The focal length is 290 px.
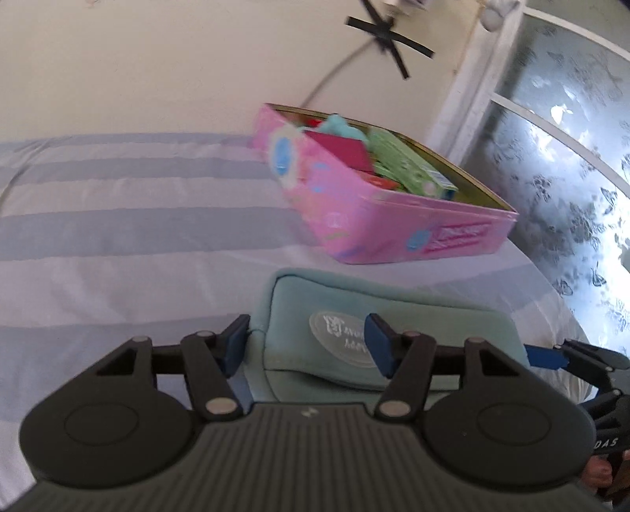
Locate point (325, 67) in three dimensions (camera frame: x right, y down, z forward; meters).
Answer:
(0.029, -0.327, 0.435)

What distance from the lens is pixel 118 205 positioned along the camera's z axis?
216 millimetres

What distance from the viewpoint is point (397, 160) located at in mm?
400

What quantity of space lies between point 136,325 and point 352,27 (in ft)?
1.761

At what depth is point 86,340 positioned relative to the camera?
0.397ft

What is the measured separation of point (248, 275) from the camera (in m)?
0.203

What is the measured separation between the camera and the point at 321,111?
49.3 centimetres

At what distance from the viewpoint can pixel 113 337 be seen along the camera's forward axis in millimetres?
130

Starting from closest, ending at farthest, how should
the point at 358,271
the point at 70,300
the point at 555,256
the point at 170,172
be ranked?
the point at 70,300
the point at 358,271
the point at 170,172
the point at 555,256

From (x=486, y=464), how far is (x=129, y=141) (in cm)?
45.5

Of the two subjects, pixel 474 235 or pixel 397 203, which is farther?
pixel 474 235

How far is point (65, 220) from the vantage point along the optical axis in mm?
179

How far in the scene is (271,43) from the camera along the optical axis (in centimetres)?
37.1

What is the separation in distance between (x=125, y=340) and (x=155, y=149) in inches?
11.19

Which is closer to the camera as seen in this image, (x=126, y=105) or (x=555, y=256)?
(x=126, y=105)

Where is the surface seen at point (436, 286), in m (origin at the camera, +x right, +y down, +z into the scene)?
(0.124, 0.031, 0.264)

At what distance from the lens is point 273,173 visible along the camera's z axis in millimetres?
347

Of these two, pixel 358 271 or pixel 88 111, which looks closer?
pixel 358 271

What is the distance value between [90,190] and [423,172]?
1.289 feet

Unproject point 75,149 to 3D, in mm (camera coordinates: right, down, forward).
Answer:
(-310, -140, 275)

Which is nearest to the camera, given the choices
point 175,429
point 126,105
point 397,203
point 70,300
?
point 175,429

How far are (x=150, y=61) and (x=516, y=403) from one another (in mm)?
497

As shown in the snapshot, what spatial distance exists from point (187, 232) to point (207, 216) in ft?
0.098
